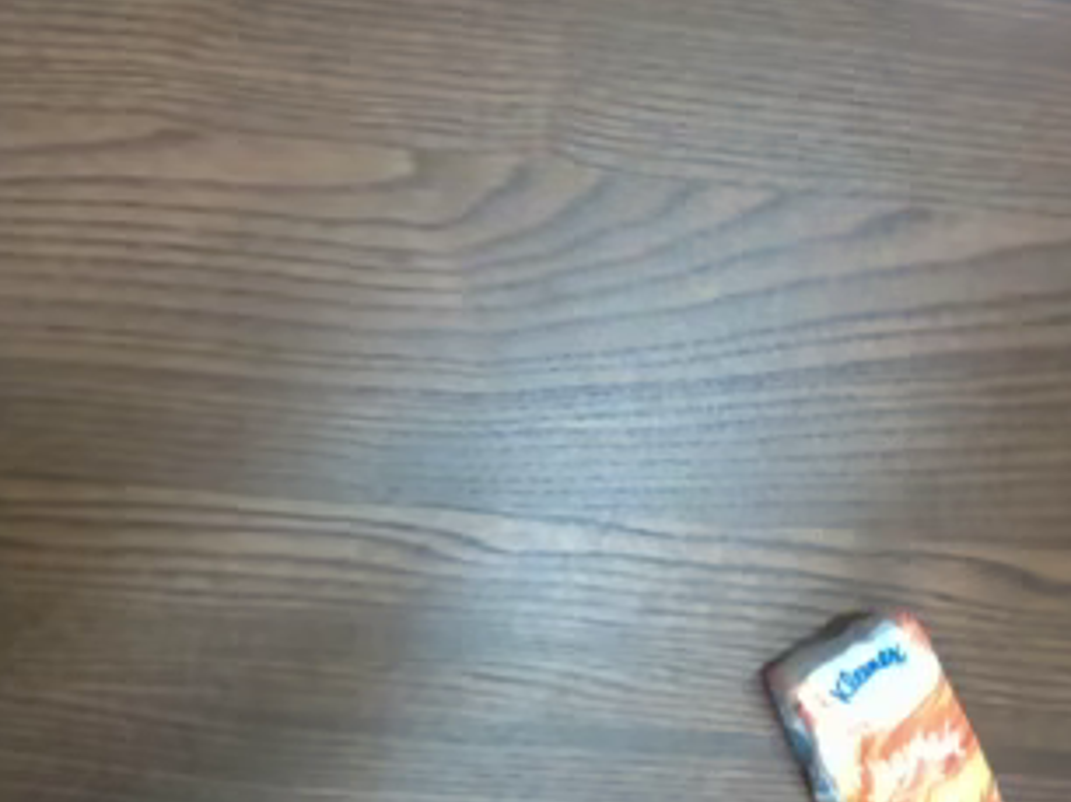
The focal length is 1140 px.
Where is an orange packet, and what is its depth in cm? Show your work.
Position in the image: (887, 747)
Endpoints: (805, 774), (957, 701)
Size in pixels = √((957 − 805)² + (774 − 701)²) = 169 px
Real size ≈ 5.5 cm
Depth = focal length × real size ÷ size in pixels = 1140 × 5.5 ÷ 169 = 37.1 cm
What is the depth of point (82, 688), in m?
0.382
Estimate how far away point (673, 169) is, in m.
0.402
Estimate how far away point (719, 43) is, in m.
0.404
